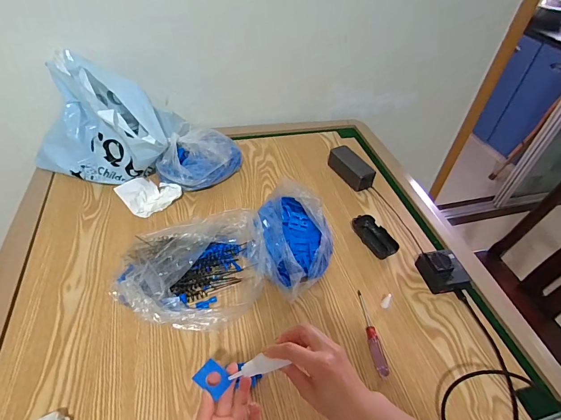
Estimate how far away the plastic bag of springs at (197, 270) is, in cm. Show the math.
Opposite edges: (115, 280), (263, 280)
Actual size across the line of sight ≈ 26.7 cm
Apparent size = 263 - 115 = 148 px
Focal length ≈ 340 px
Distance = focal length · actual size / apparent size = 340 · 26.7 / 148 = 61.3 cm
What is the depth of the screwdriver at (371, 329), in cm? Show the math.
Opposite edges: (357, 291), (385, 376)
Actual size across the line of sight ≈ 15.4 cm
Apparent size = √((385 - 357)² + (376 - 291)²) = 89 px
Distance = focal length · actual size / apparent size = 340 · 15.4 / 89 = 58.8 cm
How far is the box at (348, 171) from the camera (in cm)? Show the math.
Opposite edges: (332, 148), (371, 187)
Actual size across the line of sight ≈ 13.9 cm
Apparent size = √((371 - 332)² + (187 - 148)²) = 55 px
Distance = focal length · actual size / apparent size = 340 · 13.9 / 55 = 85.9 cm
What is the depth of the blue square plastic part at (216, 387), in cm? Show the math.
Opposite edges: (200, 367), (226, 390)
Actual size across the line of sight ≈ 4.1 cm
Apparent size = √((226 - 200)² + (390 - 367)²) = 35 px
Distance = focal length · actual size / apparent size = 340 · 4.1 / 35 = 39.8 cm
